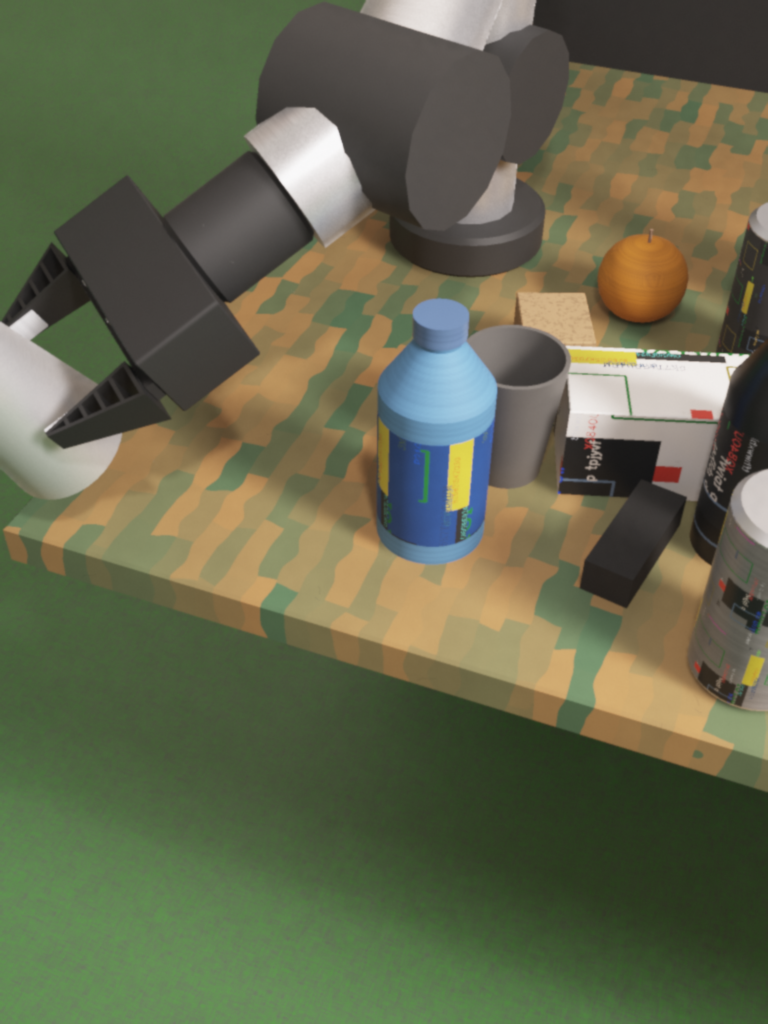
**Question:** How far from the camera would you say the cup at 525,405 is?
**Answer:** Roughly 69.9 centimetres.

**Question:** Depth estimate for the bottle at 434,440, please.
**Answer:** Roughly 63.9 centimetres.

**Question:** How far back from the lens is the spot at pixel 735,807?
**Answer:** Roughly 149.5 centimetres.

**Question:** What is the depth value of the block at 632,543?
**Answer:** Roughly 68.6 centimetres.

